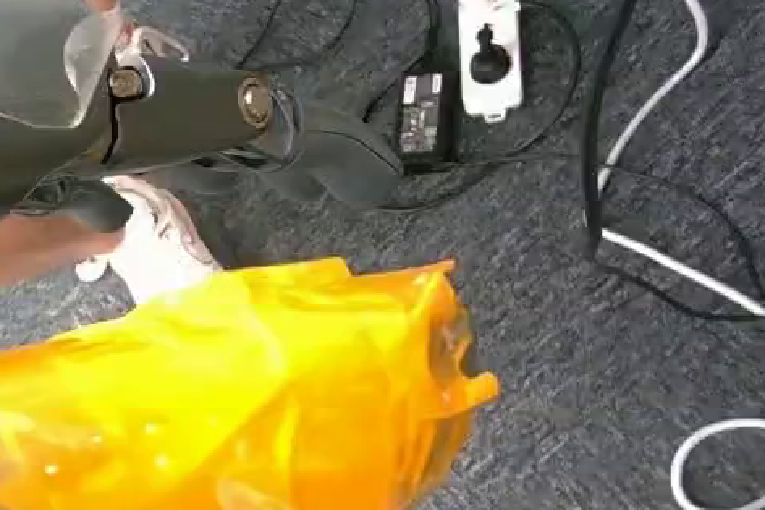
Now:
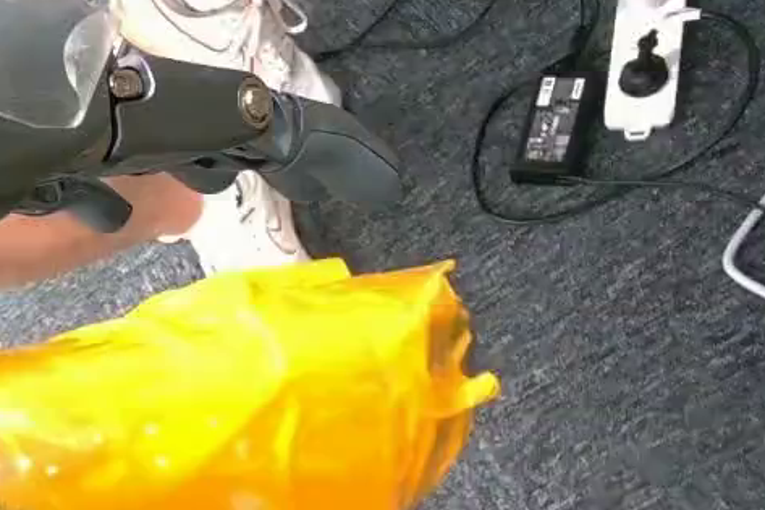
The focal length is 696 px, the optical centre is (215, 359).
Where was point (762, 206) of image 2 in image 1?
[609, 165]
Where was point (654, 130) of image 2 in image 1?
[508, 111]
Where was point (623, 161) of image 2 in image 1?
[486, 142]
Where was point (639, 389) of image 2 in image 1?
[533, 345]
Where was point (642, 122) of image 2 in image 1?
[497, 105]
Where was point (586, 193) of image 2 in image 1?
[460, 176]
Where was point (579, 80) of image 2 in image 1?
[437, 76]
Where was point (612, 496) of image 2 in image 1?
[525, 447]
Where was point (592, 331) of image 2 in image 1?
[485, 299]
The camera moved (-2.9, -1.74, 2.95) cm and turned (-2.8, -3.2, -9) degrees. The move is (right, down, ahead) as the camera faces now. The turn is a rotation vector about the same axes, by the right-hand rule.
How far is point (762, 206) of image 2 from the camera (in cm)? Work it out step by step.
Same point in image 1: (609, 165)
Lens distortion: too large to triangulate
Depth ≈ 51.0 cm
